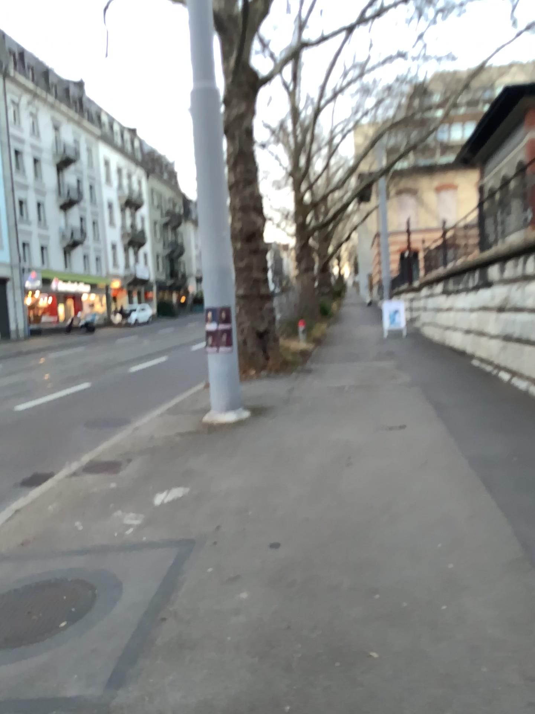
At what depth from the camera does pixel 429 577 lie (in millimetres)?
3154

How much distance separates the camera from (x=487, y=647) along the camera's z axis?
252 cm

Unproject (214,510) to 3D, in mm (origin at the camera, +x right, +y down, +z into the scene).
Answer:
(-391, 1217, 4434)

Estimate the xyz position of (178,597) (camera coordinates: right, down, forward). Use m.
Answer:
(-0.48, 1.35, 3.20)

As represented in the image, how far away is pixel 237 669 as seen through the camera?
251 centimetres

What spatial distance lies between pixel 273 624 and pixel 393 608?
0.59 meters

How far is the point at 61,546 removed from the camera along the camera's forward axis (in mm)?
4023

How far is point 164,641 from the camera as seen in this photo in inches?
110

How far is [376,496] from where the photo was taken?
14.4 feet

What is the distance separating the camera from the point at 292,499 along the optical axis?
4.51 meters

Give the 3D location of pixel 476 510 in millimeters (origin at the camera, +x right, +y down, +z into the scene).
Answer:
(1420, 1088, 3965)

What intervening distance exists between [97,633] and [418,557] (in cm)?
179

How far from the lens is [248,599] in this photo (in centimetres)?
309

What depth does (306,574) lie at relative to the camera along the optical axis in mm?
3303
